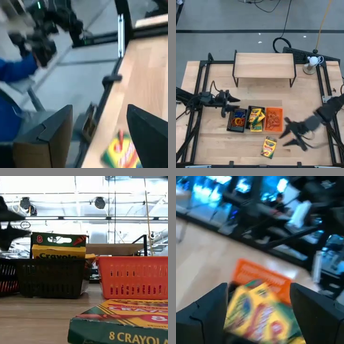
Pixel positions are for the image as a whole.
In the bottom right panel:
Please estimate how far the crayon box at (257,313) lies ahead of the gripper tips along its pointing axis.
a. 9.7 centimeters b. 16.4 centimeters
a

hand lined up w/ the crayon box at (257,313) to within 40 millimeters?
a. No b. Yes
a

